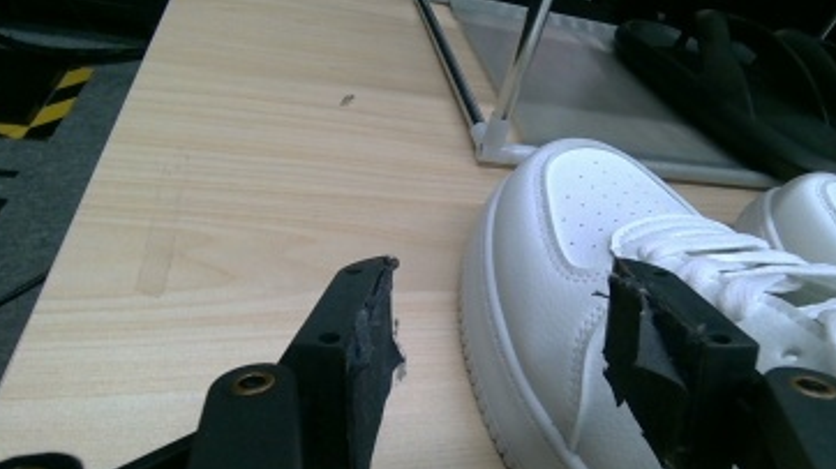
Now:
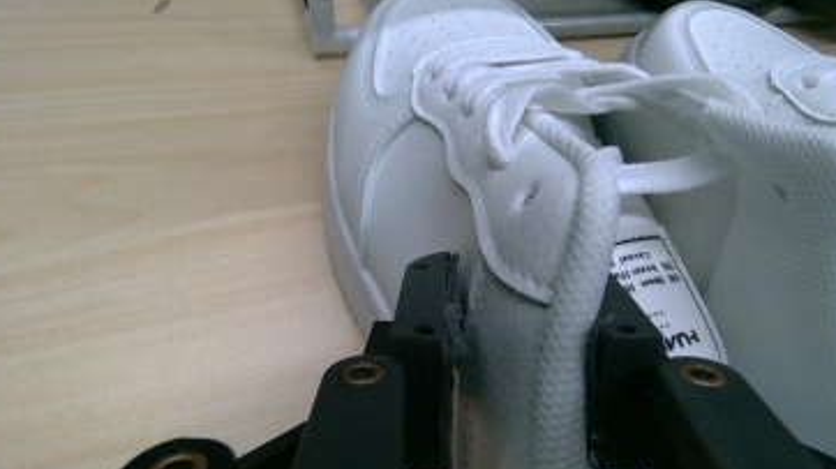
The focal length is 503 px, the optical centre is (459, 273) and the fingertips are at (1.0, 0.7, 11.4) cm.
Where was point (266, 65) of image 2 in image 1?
[437, 164]
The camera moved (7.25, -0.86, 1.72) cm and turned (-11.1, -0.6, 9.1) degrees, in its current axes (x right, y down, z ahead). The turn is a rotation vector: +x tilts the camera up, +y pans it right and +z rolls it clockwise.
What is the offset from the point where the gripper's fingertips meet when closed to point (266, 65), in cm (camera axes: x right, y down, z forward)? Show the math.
Same point in image 1: (437, 164)
Lens distortion: small
Without the rotation = (437, 164) rotated by (11.1, 0.6, -9.1) degrees = (415, 62)
Disparity in x = 415 - 266 = 149 px
Pixels from centre = 415 - 459 = -44 px
Depth = (focal length * move right - pixels from centre * move ahead) / disparity = (503 * 7.25 - (-44) * 1.72) / 149 = (3646.75 - (-75.68)) / 149 = 3722.43 / 149 = 25.0 cm
Right of the camera = (x - centre x) * depth / focal length = (266 - 459) * 25.0 / 503 = -9.6 cm
Down from the camera = (y - centre y) * depth / focal length = (65 - 273) * 25.0 / 503 = -10.3 cm
Offset = (right, down, depth) - fingertips = (-9.6, -10.3, 25.0) - (1.0, 0.7, 11.4) = (-10.6, -11.0, 13.6) cm
Between the fingers? no
